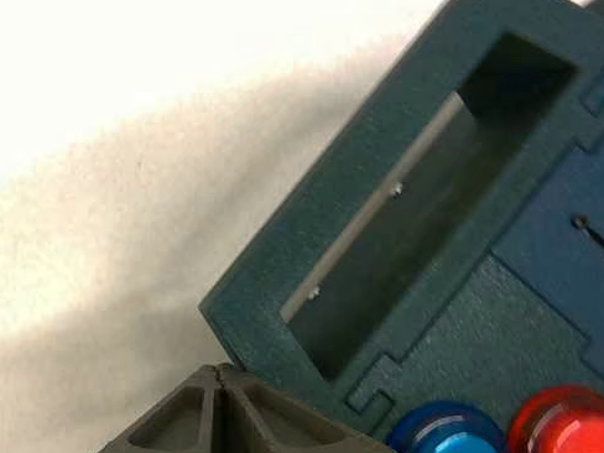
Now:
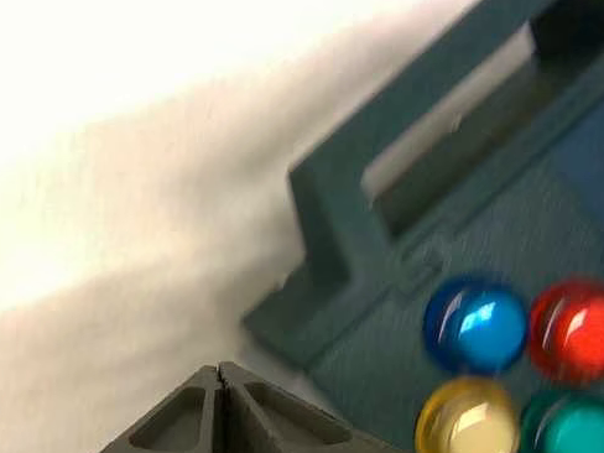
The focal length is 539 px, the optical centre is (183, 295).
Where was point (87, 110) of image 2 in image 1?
out of view
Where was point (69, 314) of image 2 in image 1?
out of view
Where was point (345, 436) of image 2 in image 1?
on the gripper
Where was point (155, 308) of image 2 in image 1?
[75, 405]
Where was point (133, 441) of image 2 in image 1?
on the gripper
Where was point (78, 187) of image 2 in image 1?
out of view
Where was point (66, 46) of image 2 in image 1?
out of view
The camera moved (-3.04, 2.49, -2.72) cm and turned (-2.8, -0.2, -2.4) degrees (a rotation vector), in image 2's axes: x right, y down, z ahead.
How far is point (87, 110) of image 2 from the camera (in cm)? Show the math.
In image 1: out of view, so can't triangulate
Depth ≈ 22.7 cm
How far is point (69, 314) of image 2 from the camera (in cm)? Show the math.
In image 1: out of view, so can't triangulate
Depth ≈ 23.4 cm
